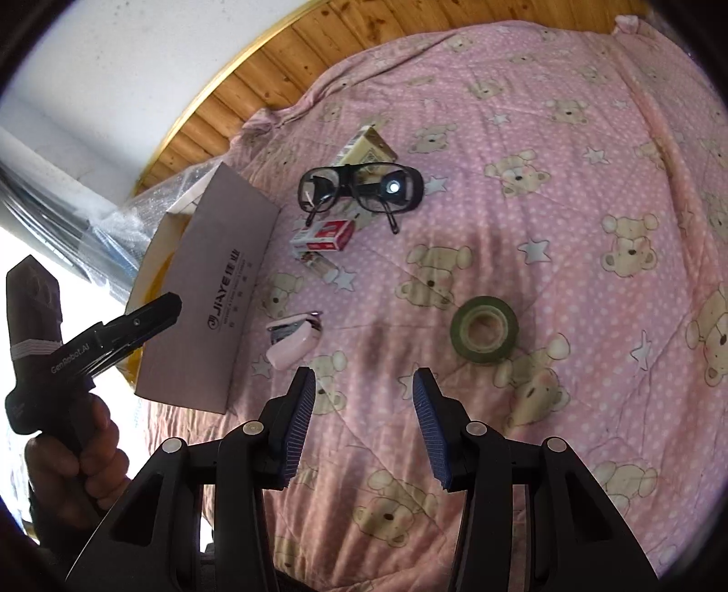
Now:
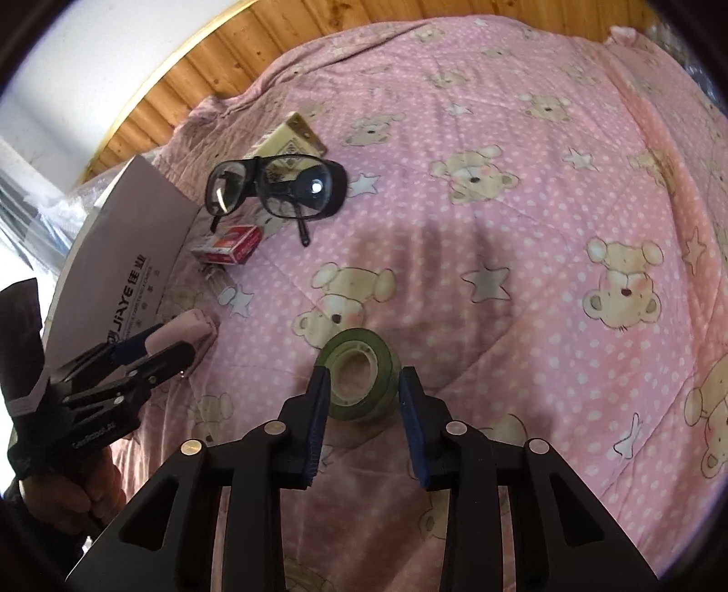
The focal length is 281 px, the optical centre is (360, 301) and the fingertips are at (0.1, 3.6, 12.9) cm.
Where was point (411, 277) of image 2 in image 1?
[482, 250]
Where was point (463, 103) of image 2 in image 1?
[501, 112]
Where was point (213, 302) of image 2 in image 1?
[316, 282]
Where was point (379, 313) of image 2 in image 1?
[463, 277]
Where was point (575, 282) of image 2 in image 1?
[594, 246]
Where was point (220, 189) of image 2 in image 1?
[309, 191]
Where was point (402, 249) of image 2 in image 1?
[473, 231]
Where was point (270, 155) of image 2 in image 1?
[358, 163]
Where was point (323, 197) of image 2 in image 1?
[405, 195]
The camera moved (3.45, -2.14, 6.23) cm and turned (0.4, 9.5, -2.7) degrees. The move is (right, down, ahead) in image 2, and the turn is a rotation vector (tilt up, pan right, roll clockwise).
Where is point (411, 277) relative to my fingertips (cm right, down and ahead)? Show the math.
Match in image 1: (482, 250)
Lens distortion: too large to triangulate
Estimated depth: about 15.6 cm
Right of the camera = (x - centre x) * depth / focal length = (411 - 360) * 15.6 / 281 = 2.8 cm
Down from the camera = (y - centre y) * depth / focal length = (277 - 301) * 15.6 / 281 = -1.3 cm
Offset = (right, down, depth) - fingertips = (2.8, -1.3, 15.6) - (0.1, 3.6, 12.9) = (2.7, -4.9, 2.7) cm
If I closed now, would that point be between the fingertips? no
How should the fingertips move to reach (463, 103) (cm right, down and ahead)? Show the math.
Match in image 1: (501, 112)
Lens distortion: too large to triangulate
Estimated depth: about 20.9 cm
Right of the camera: about 10.0 cm
Down from the camera: about -19.3 cm
Offset = (right, down, depth) - fingertips = (10.0, -19.3, 20.9) - (0.1, 3.6, 12.9) = (9.9, -22.9, 8.0) cm
If I closed now, would that point be between the fingertips? no
